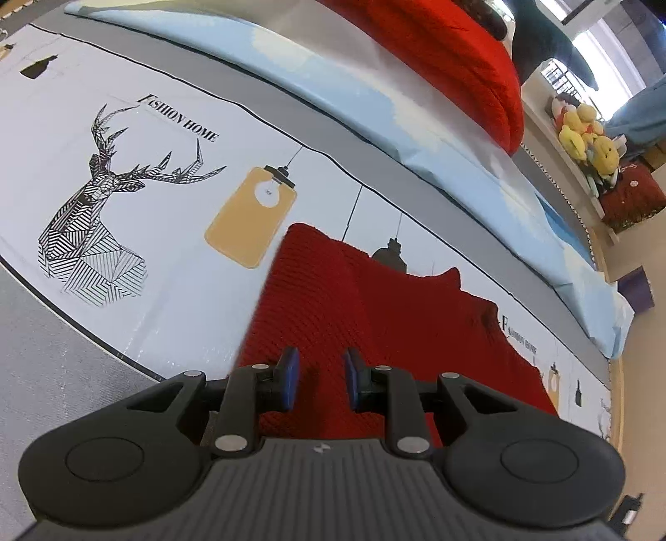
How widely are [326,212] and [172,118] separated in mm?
219

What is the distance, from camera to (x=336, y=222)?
34.7 cm

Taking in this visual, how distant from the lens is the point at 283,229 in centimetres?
31.0

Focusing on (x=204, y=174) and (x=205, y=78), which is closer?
(x=204, y=174)

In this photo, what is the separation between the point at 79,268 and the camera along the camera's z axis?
0.202 meters

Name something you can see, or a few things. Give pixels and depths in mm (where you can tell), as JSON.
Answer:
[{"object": "dark red sweater", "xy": [374, 316]}, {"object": "folded bright red blanket", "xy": [458, 62], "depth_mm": 415}, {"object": "pale blue sheet", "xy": [416, 137], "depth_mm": 480}, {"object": "printed bedsheet", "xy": [137, 199], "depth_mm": 247}]

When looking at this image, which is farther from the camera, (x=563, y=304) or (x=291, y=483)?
(x=563, y=304)

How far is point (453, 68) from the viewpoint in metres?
0.428

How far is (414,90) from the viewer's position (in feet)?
1.632

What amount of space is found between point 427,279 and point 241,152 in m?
0.259

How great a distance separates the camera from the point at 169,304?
0.758 feet

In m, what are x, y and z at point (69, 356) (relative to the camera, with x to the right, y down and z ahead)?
(-0.200, 0.060, 0.175)

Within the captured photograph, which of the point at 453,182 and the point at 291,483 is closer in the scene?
the point at 291,483

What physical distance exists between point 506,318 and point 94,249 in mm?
553

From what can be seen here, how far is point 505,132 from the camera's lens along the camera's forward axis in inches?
19.71

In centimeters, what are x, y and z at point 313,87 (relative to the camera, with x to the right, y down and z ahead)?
(-1.7, -29.6, 41.1)

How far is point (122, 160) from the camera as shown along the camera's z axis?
0.251 meters

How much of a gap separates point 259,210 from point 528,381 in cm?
44.1
